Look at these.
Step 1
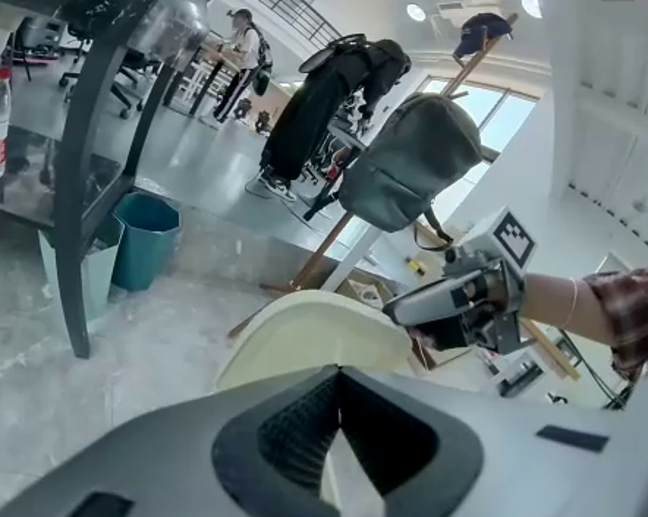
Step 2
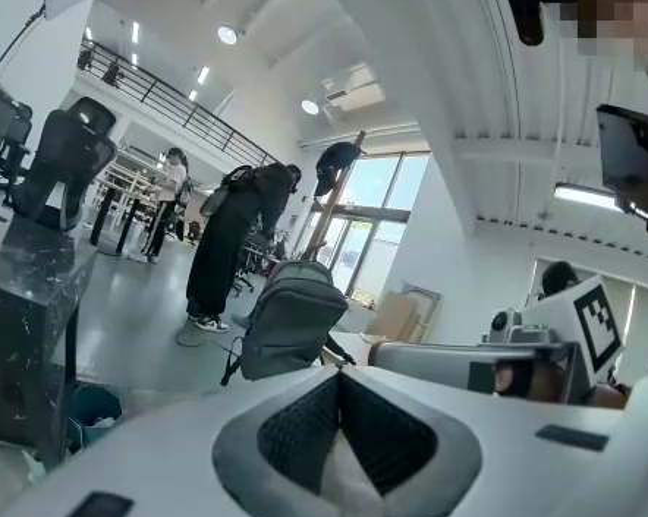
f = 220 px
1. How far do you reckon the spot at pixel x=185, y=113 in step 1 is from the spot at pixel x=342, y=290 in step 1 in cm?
270.8
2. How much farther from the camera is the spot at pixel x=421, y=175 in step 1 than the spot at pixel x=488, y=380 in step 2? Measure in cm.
49.8
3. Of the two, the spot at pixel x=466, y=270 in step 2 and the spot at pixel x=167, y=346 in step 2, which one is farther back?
spot at pixel x=466, y=270 in step 2
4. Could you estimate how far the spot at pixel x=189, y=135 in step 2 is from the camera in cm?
480.4
